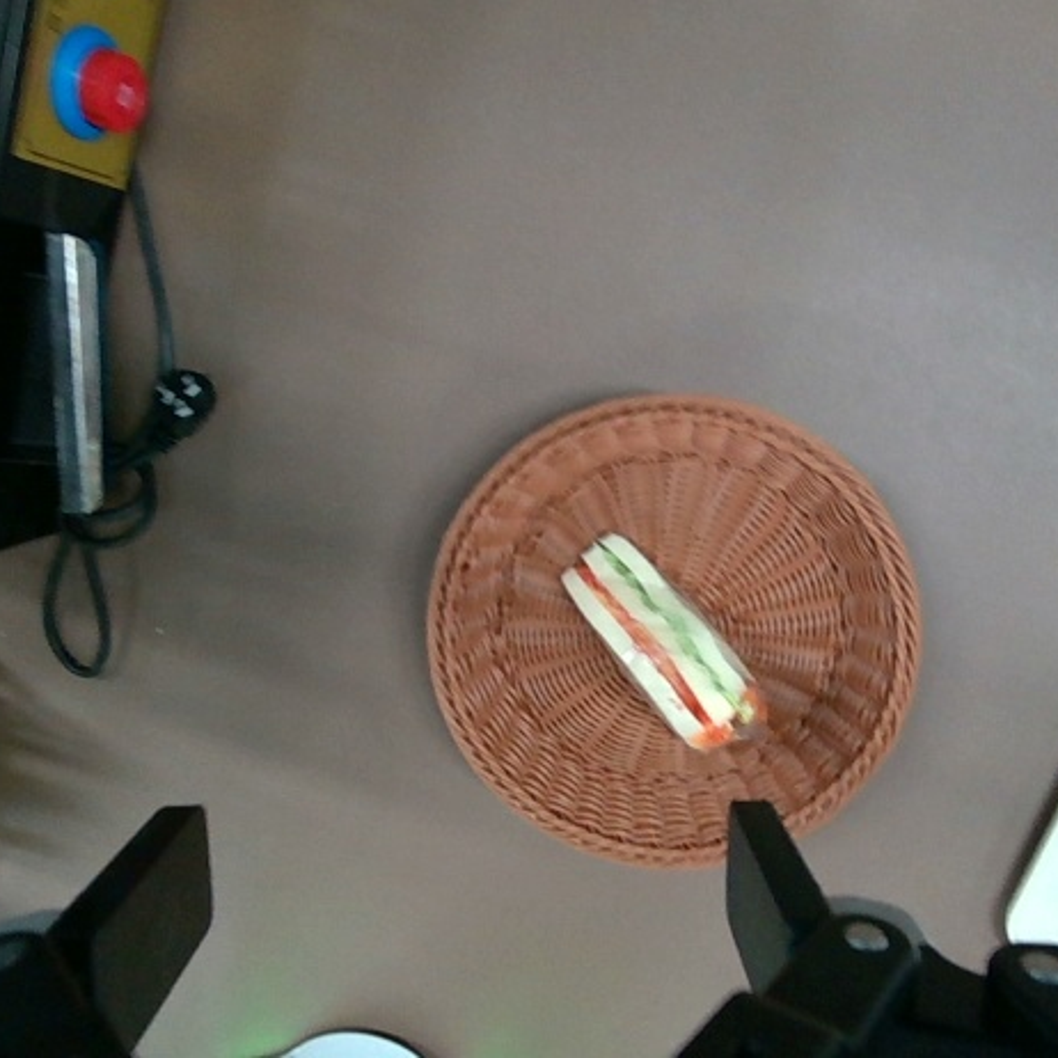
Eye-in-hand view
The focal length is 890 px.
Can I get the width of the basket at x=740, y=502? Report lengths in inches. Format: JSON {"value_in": 11.5}
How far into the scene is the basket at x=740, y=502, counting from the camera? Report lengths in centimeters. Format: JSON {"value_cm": 55.1}
